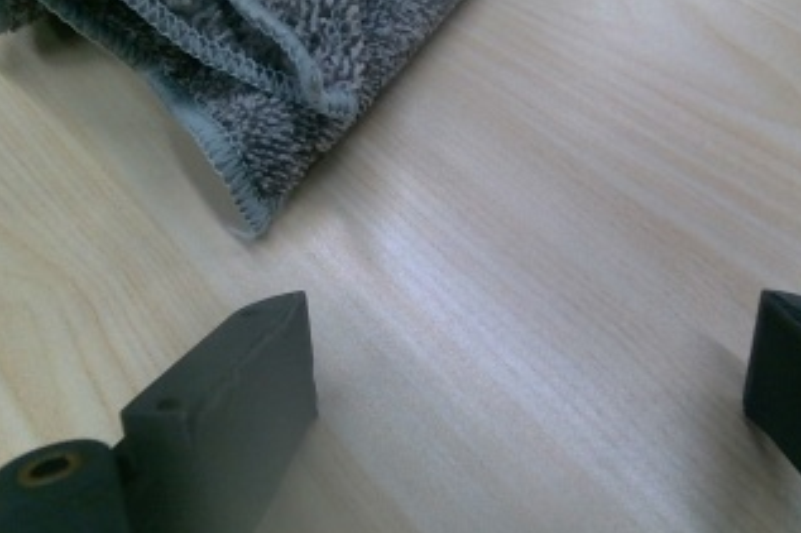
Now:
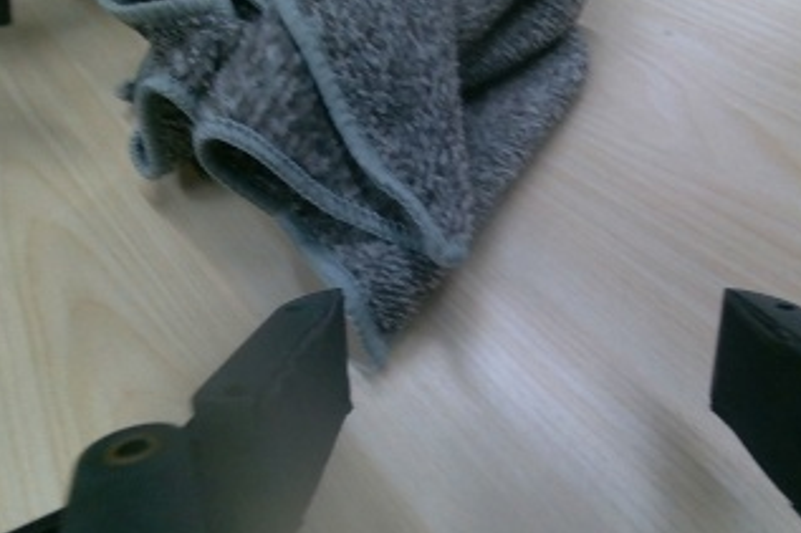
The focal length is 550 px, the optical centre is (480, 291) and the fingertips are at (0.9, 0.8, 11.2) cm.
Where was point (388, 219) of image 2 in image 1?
[267, 67]
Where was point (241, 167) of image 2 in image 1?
[86, 1]
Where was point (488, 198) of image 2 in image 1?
[387, 55]
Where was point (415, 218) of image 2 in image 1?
[296, 62]
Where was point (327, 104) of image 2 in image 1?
out of view
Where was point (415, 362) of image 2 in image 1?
[304, 232]
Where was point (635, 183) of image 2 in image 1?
[552, 52]
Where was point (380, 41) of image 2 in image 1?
out of view
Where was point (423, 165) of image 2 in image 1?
[305, 5]
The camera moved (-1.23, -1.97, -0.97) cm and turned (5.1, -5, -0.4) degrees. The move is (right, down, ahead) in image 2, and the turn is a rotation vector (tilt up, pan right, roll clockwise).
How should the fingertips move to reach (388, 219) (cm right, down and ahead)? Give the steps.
In image 1: (267, 67)
Lens distortion: small
With the camera's turn undone = (267, 67) rotated by (-5.1, 5, 0.4) degrees = (327, 126)
Disparity in y = 126 − 219 = -93 px
Pixels from centre = 126 − 291 = -165 px
Depth = (focal length × move down − pixels from centre × move ahead) ÷ disparity = (550 × (-1.97) − (-165) × (-0.97)) ÷ (-93) = (-1083.5 − 160.05) ÷ (-93) = -1243.55 ÷ (-93) = 13.4 cm
Right of the camera = (x − centre x) × depth ÷ focal length = (388 − 480) × 13.4 ÷ 550 = -2.2 cm
Down from the camera = (y − centre y) × depth ÷ focal length = (219 − 291) × 13.4 ÷ 550 = -1.8 cm
From the fingertips = (right, down, depth) − fingertips = (-2.2, -1.8, 13.4) − (0.9, 0.8, 11.2) = (-3.1, -2.6, 2.2) cm
Would the fingertips close on that exact spot? no
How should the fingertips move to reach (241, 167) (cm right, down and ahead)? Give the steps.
In image 1: (86, 1)
Lens distortion: small
With the camera's turn undone = (86, 1) rotated by (-5.1, 5, 0.4) degrees = (170, 72)
Disparity in y = 72 − 167 = -95 px
Pixels from centre = 72 − 291 = -219 px
Depth = (focal length × move down − pixels from centre × move ahead) ÷ disparity = (550 × (-1.97) − (-219) × (-0.97)) ÷ (-95) = (-1083.5 − 212.43) ÷ (-95) = -1295.93 ÷ (-95) = 13.6 cm
Right of the camera = (x − centre x) × depth ÷ focal length = (241 − 480) × 13.6 ÷ 550 = -5.9 cm
Down from the camera = (y − centre y) × depth ÷ focal length = (167 − 291) × 13.6 ÷ 550 = -3.1 cm
From the fingertips = (right, down, depth) − fingertips = (-5.9, -3.1, 13.6) − (0.9, 0.8, 11.2) = (-6.8, -3.9, 2.4) cm
Would the fingertips close on that exact spot? no
